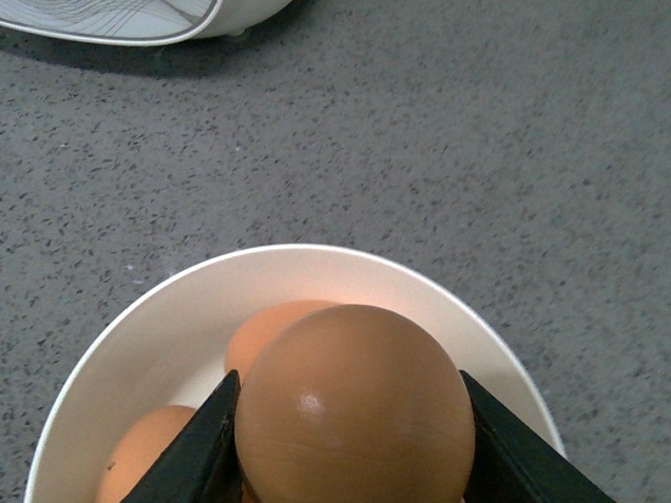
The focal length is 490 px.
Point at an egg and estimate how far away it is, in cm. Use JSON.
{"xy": [356, 416], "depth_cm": 7.2}
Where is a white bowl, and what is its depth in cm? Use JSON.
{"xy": [156, 356], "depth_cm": 12.6}
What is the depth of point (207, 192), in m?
0.197
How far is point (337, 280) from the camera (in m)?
0.128
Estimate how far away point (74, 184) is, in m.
0.197
